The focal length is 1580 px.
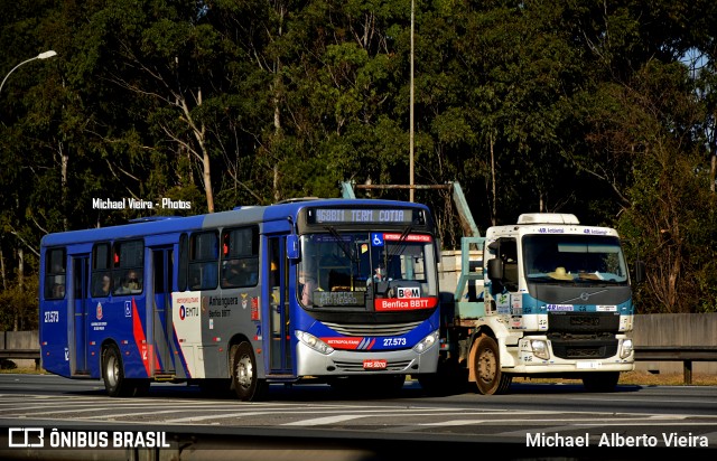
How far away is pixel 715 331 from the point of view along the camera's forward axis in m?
32.6

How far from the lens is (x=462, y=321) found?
24312 millimetres

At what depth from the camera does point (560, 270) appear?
23.2m

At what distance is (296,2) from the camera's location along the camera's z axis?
66.9 m

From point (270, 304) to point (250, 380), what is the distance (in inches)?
46.7

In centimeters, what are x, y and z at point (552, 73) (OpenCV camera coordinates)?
(666, -539, 5397)

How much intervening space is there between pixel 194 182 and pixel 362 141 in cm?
1784

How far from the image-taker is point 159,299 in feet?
86.8

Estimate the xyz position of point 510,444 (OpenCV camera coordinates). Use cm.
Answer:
(60, 85, 625)

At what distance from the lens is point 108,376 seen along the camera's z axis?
91.0 feet

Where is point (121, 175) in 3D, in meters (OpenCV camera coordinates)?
(-11.05, -2.59, 73.44)

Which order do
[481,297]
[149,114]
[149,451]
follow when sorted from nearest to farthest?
[149,451]
[481,297]
[149,114]

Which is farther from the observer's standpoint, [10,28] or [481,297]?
[10,28]

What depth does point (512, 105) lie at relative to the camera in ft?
175

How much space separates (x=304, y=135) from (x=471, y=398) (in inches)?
1635

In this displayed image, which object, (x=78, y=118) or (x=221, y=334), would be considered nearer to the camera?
(x=221, y=334)

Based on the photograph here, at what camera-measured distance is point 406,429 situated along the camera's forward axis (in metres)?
15.3

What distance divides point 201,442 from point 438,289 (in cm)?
1671

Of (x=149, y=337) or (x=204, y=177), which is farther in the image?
(x=204, y=177)

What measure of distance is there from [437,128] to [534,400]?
33669mm

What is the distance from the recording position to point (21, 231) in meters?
73.8

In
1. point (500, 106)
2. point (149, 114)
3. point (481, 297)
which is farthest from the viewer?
point (149, 114)

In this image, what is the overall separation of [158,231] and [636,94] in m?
30.4
